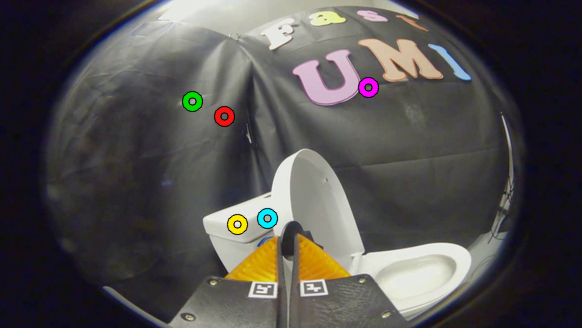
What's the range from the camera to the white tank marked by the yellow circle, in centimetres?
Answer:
18.4
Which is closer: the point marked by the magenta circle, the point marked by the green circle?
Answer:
point marked by the green circle
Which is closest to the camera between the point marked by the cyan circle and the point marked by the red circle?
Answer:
point marked by the cyan circle
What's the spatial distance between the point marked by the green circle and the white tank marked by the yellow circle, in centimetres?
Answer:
57.0
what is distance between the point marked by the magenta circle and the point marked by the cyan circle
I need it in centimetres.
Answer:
71.1
